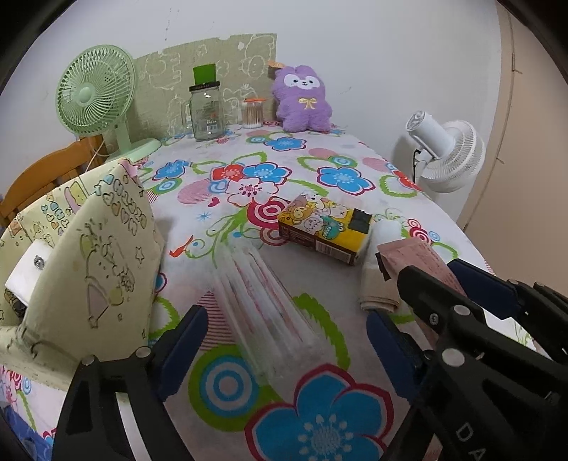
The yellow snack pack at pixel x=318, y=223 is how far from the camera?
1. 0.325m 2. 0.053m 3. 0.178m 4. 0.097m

3. 0.178m

